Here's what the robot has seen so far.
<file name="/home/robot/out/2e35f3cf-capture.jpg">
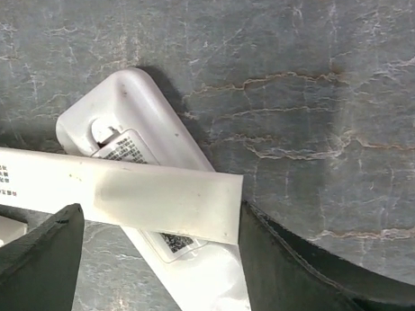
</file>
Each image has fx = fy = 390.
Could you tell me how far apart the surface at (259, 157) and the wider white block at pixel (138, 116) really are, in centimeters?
5.4
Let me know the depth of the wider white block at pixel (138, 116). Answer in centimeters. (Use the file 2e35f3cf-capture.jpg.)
15.0
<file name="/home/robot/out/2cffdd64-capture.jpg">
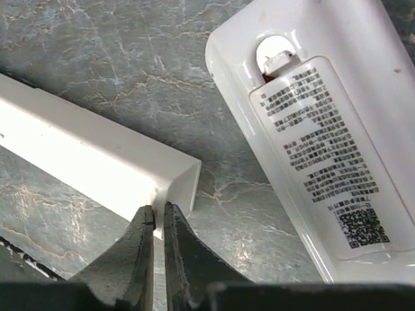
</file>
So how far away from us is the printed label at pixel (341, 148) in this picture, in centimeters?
10.6
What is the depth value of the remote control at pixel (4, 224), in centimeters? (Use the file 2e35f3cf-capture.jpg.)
18.7
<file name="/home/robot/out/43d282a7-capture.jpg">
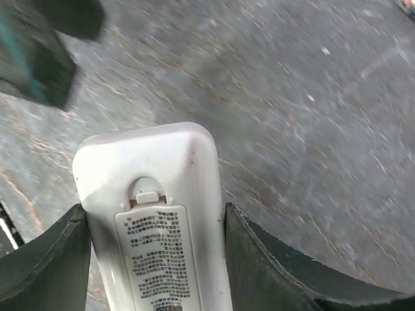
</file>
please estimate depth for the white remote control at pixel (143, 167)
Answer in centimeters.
12.5
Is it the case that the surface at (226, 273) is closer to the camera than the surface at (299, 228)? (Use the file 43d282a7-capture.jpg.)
Yep
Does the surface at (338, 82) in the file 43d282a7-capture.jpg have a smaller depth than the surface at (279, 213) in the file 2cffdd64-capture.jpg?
Nope
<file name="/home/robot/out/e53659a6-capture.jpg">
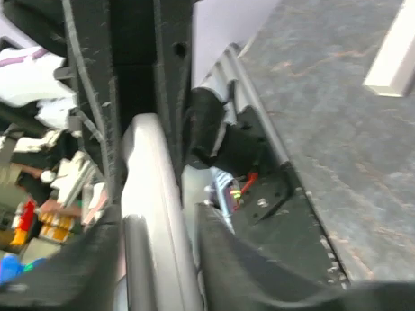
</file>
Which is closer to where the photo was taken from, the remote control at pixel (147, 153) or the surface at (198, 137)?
remote control at pixel (147, 153)
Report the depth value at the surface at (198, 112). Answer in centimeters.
46.0
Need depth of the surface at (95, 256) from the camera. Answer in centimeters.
9.1
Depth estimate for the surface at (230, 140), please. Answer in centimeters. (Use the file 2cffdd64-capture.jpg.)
15.0
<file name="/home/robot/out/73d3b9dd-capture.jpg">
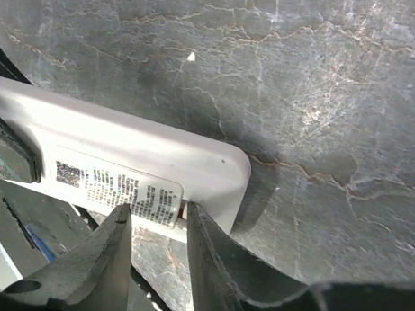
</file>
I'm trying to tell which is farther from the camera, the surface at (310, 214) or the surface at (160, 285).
surface at (160, 285)
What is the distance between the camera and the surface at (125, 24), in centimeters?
19.3
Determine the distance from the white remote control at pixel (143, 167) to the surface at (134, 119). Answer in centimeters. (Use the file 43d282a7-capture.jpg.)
11.6
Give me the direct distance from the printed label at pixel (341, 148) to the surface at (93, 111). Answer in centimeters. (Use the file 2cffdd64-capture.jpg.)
11.5
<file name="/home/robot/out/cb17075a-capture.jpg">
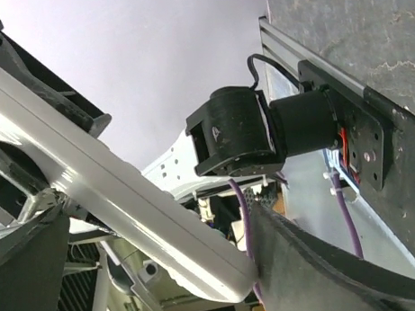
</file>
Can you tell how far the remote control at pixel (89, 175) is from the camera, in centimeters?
12.3
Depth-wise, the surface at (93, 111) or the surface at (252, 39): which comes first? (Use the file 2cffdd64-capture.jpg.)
surface at (252, 39)
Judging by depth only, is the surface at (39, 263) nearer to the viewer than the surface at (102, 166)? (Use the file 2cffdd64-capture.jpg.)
Nope
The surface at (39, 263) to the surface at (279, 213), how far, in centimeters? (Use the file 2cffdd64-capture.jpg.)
19.9
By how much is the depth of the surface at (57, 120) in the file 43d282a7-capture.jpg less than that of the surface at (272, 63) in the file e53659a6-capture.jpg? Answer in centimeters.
37.0
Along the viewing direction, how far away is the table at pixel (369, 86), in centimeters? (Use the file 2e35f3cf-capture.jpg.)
15.6
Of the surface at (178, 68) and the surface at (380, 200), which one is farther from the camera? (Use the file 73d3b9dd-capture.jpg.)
surface at (178, 68)
